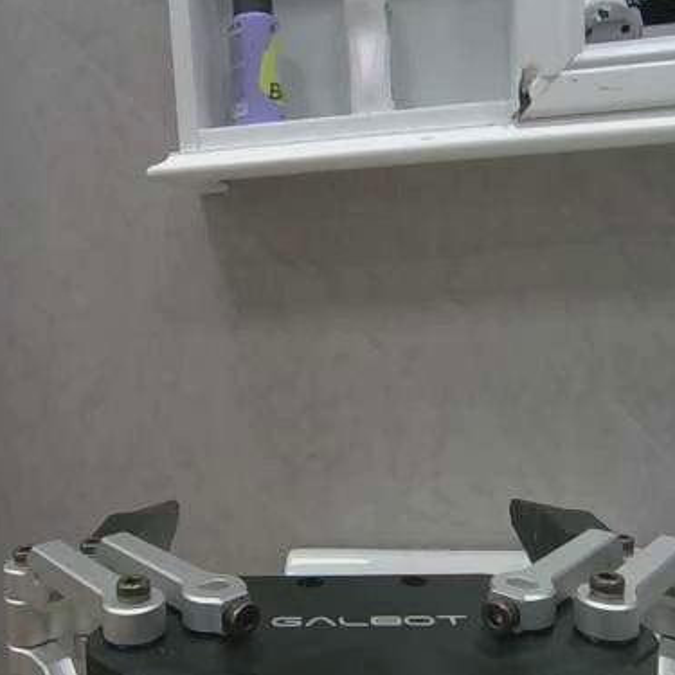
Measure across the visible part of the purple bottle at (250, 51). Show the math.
Real size ≈ 4.0 cm
Edges: (231, 52), (278, 50)
Size in the image = √((278 - 231)² + (52 - 50)²) = 47 px
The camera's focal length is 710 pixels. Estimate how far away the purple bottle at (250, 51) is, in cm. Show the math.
Distance from the camera = focal length × real size / size in the image = 710 × 4.0 / 47 = 60.4 cm
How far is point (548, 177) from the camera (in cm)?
63.1
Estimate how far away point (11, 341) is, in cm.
75.8
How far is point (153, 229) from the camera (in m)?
0.711
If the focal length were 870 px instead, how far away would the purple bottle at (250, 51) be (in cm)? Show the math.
Distance from the camera = focal length × real size / size in the image = 870 × 4.0 / 47 = 74.0 cm
